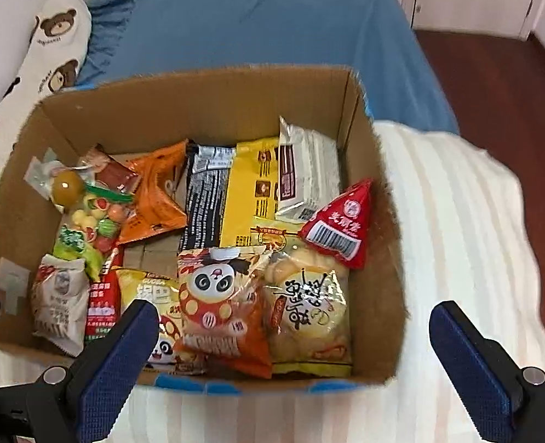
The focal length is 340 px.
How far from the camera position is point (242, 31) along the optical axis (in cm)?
105.7

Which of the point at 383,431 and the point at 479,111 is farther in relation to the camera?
the point at 479,111

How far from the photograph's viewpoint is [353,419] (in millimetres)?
278

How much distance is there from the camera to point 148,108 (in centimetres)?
34.1

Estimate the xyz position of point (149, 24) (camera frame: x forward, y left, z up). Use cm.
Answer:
(115.3, 51.6, 78.9)

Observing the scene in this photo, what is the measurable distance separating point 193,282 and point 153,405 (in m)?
0.157

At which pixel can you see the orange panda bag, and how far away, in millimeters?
[218,306], 247 millimeters

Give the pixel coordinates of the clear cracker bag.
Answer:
(308, 312)

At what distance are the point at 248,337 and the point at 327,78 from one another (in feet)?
0.798

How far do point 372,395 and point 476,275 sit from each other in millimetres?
169

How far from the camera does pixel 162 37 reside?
3.629 ft

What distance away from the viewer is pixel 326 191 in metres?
0.321

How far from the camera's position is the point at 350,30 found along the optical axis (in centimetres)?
101.2

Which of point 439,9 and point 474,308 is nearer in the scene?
point 474,308

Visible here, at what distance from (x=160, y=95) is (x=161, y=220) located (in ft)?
0.425

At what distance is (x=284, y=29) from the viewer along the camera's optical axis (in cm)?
103.9

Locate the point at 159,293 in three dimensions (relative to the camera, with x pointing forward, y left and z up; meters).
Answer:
(0.293, 0.102, -0.065)

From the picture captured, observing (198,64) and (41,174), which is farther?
(198,64)

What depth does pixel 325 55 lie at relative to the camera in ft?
3.215
